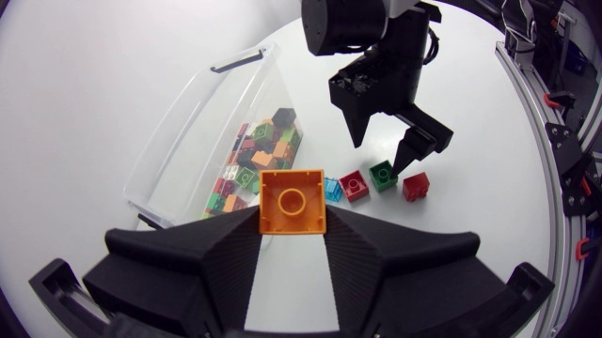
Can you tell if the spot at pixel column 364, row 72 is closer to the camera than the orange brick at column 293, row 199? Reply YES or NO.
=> NO
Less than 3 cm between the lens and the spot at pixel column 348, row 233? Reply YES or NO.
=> NO
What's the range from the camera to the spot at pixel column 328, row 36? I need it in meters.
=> ~0.135 m
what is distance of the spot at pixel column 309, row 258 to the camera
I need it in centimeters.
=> ~26.4 cm
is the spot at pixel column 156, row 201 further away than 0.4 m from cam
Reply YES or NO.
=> NO
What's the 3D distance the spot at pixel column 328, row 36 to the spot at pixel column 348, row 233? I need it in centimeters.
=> ~13.1 cm
